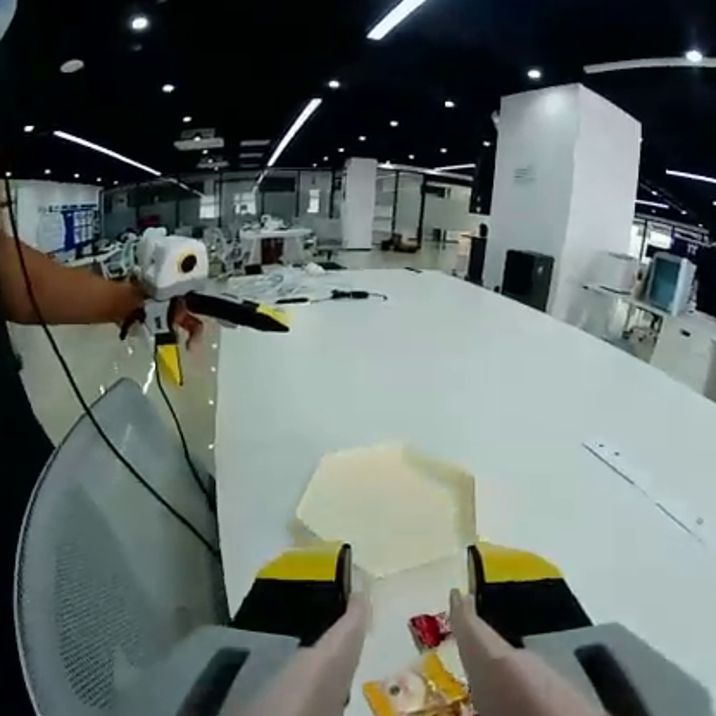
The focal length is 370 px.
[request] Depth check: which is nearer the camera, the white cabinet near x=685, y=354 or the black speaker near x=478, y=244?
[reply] white cabinet
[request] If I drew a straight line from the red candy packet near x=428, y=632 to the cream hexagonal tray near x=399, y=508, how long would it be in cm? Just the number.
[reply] 17.0
